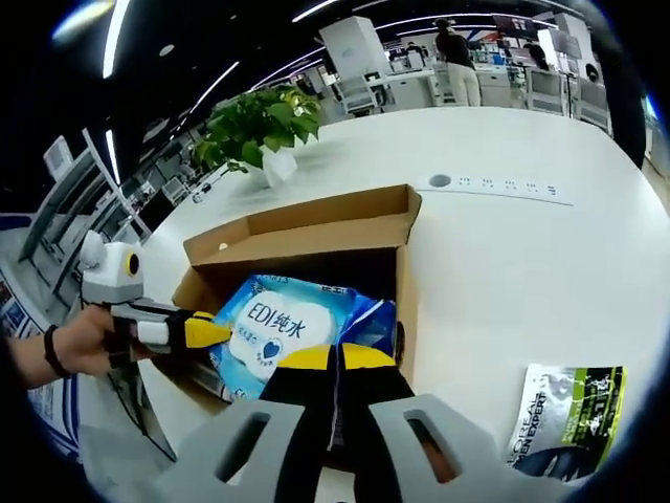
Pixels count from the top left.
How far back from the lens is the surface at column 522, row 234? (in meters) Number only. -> 0.208
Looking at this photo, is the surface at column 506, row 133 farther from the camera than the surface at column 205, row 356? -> yes
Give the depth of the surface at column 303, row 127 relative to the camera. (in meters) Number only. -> 0.491
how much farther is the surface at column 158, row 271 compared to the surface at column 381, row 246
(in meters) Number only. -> 0.420
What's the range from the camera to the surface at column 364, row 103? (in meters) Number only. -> 2.594
